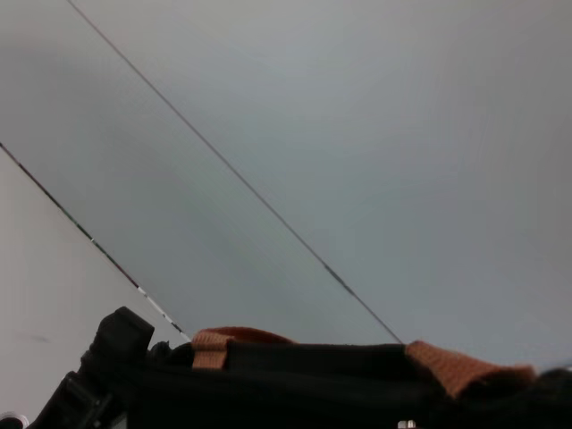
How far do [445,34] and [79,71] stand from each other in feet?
1.646

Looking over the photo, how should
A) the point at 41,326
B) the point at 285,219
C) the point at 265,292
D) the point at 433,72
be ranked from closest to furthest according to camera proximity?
the point at 433,72 < the point at 285,219 < the point at 265,292 < the point at 41,326

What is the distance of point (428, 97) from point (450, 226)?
131 mm

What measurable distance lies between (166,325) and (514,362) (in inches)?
22.96

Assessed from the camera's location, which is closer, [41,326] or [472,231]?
[472,231]

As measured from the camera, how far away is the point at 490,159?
0.474m

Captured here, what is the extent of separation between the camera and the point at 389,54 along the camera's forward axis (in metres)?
0.475

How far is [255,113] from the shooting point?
595mm

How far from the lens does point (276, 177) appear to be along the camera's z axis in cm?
62.6

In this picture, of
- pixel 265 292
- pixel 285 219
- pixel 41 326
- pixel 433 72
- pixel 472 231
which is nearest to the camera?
pixel 433 72

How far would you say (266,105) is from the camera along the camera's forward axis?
579 mm

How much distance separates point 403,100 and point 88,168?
543 millimetres

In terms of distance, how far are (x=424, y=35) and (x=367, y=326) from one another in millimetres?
362

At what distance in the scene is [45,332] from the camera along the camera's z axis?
33.61 inches

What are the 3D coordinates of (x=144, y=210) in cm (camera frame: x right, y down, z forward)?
(-22.2, -0.8, 81.5)

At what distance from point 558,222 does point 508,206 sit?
42 millimetres

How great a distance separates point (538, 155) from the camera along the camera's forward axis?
1.481ft

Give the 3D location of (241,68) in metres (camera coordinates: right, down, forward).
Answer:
(-0.053, -0.156, 0.572)

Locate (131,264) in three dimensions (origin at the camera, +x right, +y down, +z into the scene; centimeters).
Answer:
(-27.1, 8.2, 92.0)

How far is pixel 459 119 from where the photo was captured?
0.470 metres

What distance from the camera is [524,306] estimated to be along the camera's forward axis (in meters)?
0.531

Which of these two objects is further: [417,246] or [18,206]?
[18,206]

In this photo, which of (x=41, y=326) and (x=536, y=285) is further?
(x=41, y=326)
